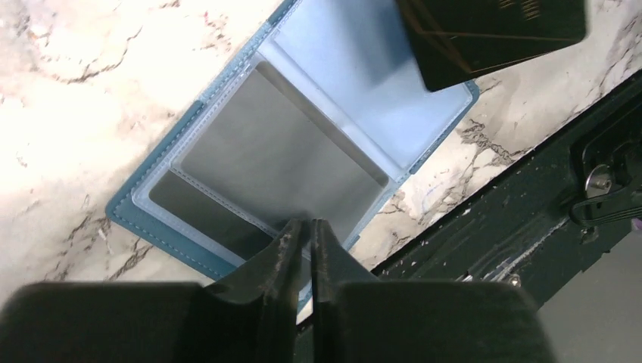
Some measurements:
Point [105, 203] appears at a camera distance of 128 mm.
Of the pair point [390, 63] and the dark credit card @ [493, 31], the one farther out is point [390, 63].
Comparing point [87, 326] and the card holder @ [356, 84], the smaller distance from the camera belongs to point [87, 326].
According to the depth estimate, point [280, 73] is 143 mm from the camera.
